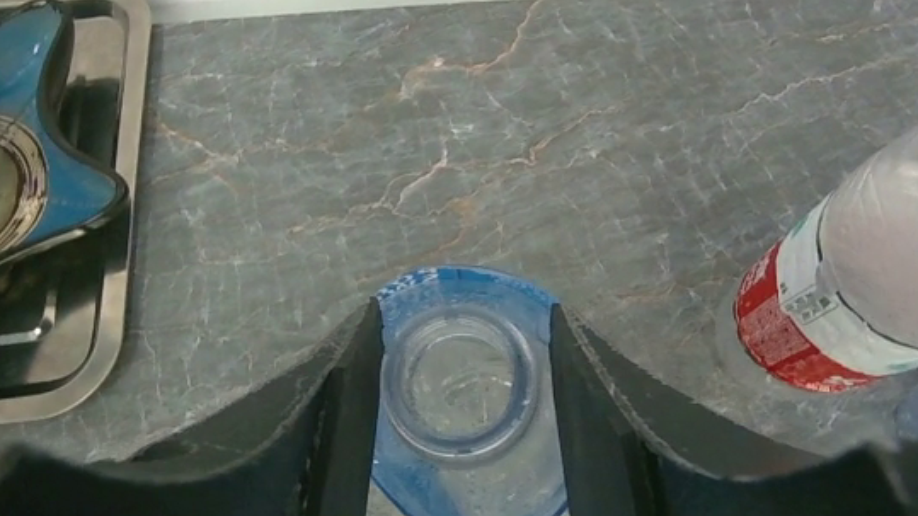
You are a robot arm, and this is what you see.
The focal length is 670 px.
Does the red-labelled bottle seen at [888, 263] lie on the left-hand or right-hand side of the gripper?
right
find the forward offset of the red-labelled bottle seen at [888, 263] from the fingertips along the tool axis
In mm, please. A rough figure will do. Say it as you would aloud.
thirty-one millimetres
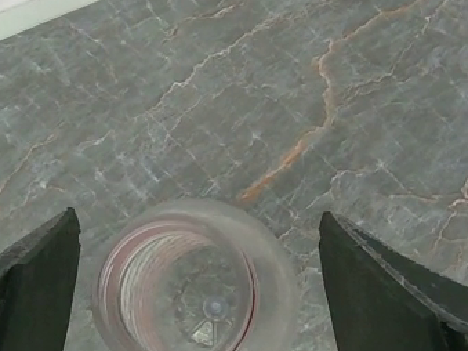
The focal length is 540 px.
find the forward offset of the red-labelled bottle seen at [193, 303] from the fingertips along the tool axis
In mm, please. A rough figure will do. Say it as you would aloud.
fifty-six millimetres
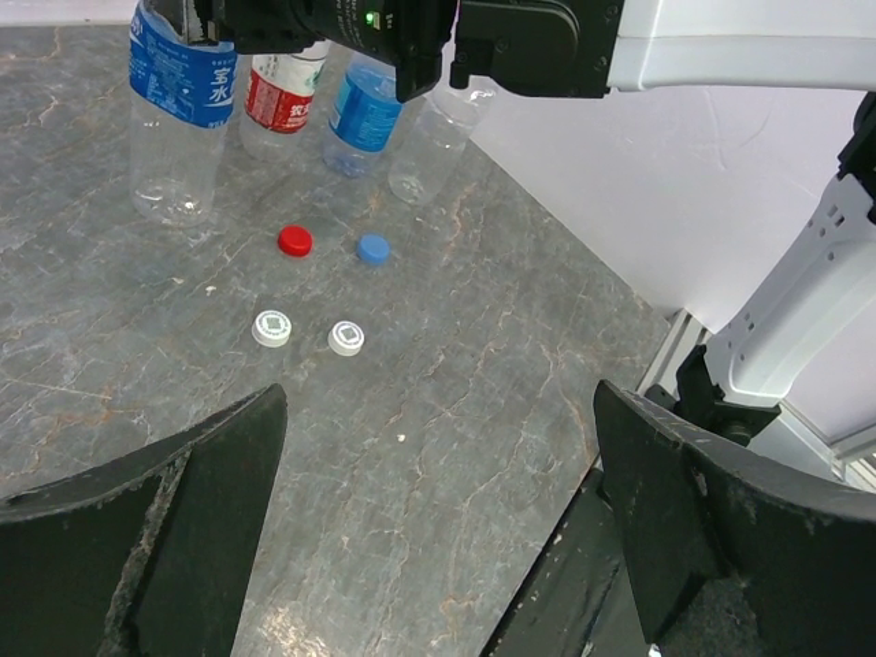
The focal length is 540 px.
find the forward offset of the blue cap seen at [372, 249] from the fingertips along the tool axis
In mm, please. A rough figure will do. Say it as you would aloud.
three hundred thirty-eight millimetres
